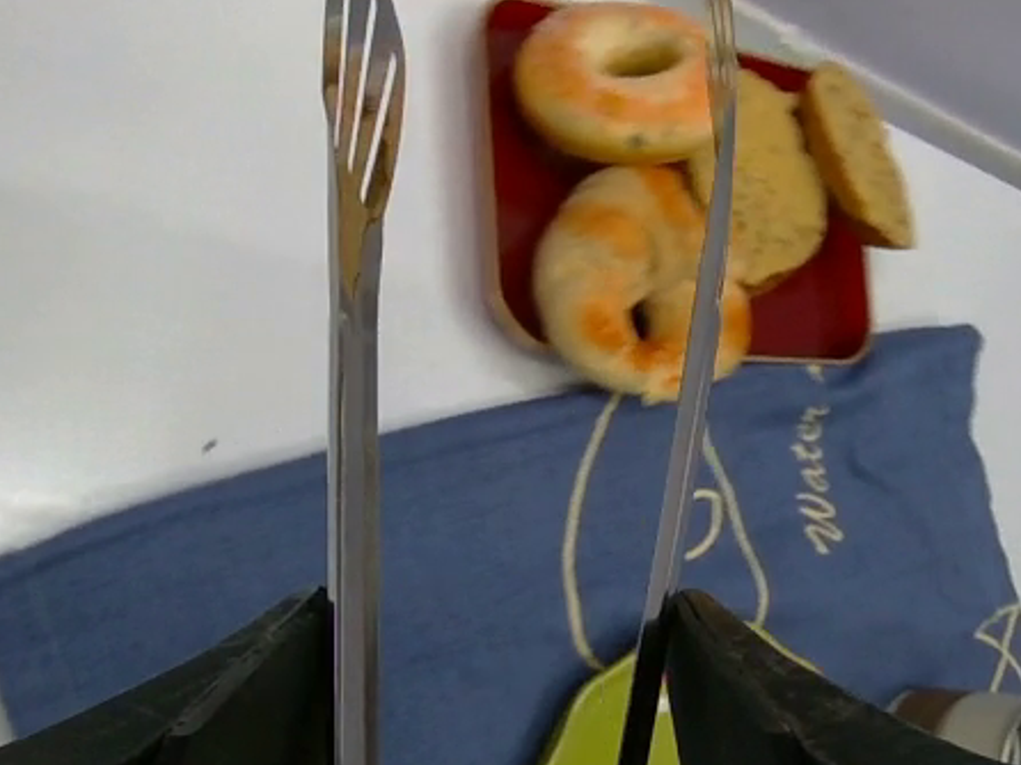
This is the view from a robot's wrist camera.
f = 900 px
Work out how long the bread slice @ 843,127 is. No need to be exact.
10 cm
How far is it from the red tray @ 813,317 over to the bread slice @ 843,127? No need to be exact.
10 cm
